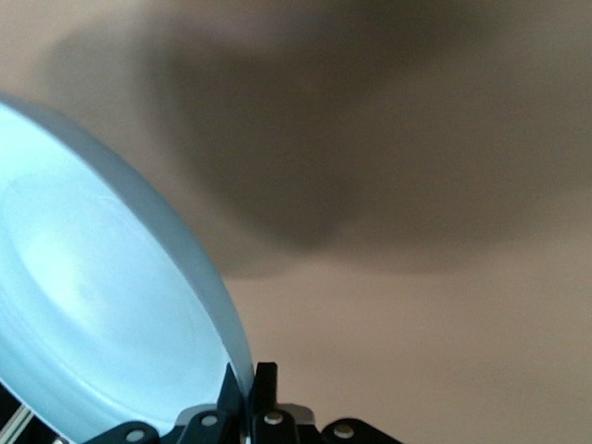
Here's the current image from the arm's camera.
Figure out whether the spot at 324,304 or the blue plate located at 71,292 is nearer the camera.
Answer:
The blue plate located at 71,292.
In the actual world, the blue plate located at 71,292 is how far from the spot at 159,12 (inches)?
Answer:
5.6 inches.
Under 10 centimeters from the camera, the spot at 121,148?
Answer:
No.
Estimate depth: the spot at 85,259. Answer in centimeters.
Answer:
17.5 centimeters.
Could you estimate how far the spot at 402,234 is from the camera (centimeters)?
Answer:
24.3 centimeters.
